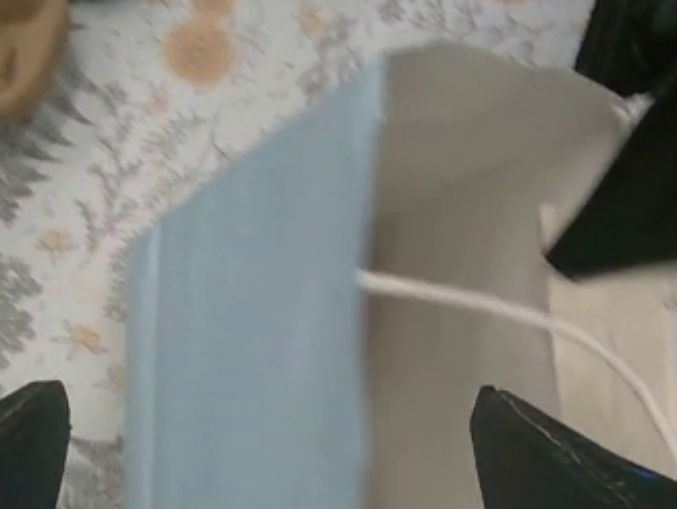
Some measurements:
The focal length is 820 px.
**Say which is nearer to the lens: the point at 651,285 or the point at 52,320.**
The point at 651,285

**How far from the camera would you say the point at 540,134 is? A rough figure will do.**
30 cm

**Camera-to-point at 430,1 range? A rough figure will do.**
57 cm

